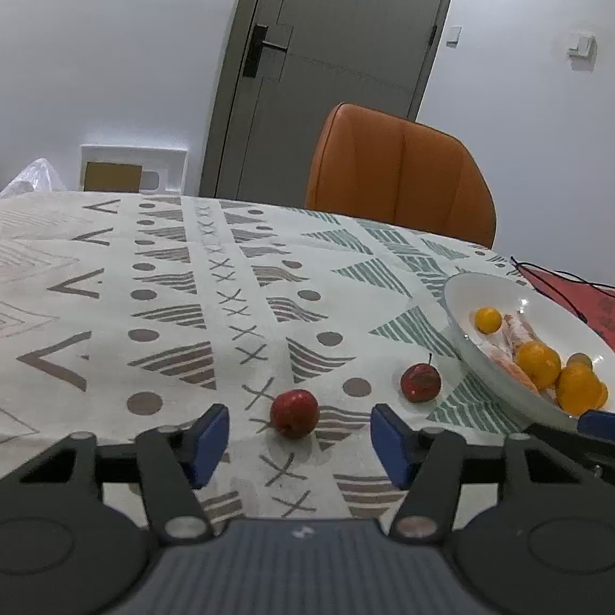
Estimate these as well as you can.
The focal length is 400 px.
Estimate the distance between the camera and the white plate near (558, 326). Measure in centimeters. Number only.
34.0
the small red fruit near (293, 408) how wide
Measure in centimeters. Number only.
2.4
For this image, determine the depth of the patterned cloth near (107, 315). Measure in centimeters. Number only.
22.7
